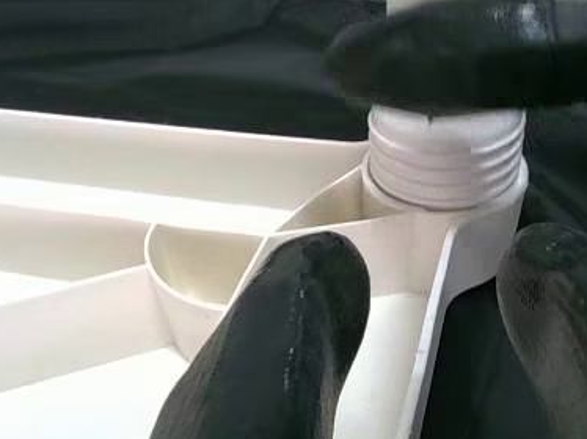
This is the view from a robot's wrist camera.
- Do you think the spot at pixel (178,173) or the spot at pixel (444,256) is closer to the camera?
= spot at pixel (444,256)
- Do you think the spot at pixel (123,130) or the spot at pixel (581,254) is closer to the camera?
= spot at pixel (581,254)
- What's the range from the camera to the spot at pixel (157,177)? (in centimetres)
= 27.4
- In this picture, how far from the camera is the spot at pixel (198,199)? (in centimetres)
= 27.2
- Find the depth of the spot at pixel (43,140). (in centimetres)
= 28.8
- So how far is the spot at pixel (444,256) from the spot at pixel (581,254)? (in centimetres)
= 12.7
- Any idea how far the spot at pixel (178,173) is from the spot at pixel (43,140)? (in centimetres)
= 6.4
